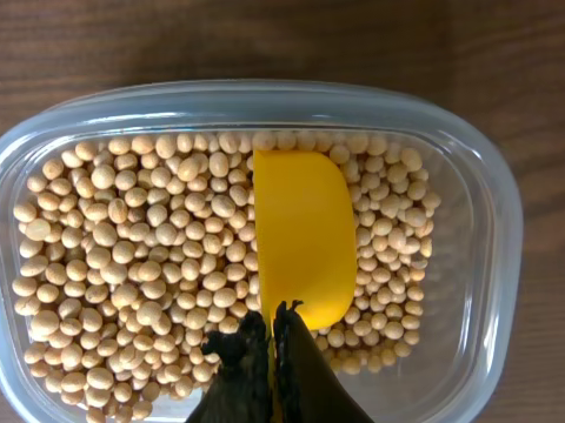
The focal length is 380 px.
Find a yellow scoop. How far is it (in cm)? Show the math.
Pixel: (303, 205)
Edges: (257, 241), (355, 238)
Apparent size = √((355 − 257)² + (241 − 238)²) = 98 px
Physical size ≈ 3.0 cm
Depth = focal length × physical size / apparent size = 380 × 3.0 / 98 = 11.6 cm
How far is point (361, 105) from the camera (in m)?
0.10
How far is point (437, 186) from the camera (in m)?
0.13
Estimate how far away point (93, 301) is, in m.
0.12
